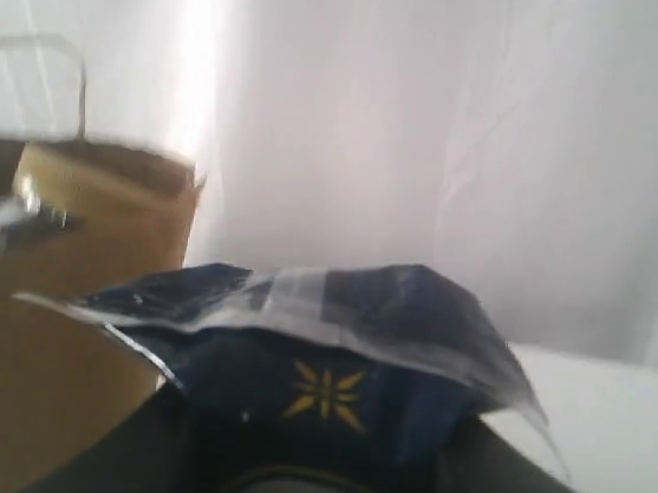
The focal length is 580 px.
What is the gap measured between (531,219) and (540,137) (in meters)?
0.085

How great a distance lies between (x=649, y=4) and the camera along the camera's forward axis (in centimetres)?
44.8

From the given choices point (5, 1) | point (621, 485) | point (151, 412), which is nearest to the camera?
point (151, 412)

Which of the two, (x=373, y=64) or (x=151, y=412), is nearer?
(x=151, y=412)

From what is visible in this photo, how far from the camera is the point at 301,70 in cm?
52.4

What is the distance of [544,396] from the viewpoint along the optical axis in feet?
1.704

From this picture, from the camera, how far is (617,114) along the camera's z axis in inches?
19.59

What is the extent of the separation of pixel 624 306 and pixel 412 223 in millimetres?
226

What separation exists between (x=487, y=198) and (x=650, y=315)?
0.208 m

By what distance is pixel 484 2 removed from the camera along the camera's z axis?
0.468 metres

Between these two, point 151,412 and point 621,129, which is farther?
point 621,129

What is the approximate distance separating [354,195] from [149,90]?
0.745 feet

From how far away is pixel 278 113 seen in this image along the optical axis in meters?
0.551

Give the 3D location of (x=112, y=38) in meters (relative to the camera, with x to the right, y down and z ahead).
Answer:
(-0.203, -0.196, 0.540)

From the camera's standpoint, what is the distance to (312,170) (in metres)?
0.580

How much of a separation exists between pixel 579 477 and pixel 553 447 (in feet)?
0.086

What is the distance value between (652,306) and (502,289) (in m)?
0.141

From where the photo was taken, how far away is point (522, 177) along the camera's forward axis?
0.544 metres

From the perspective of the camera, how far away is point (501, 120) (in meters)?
0.518

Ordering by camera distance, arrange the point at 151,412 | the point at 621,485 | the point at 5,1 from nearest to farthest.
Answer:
the point at 151,412
the point at 621,485
the point at 5,1

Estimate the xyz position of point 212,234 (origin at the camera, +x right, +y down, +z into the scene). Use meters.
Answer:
(-0.131, -0.014, 0.649)

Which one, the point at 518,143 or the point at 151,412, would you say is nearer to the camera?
the point at 151,412

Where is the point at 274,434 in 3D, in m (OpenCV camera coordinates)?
(-0.008, 0.029, 0.091)
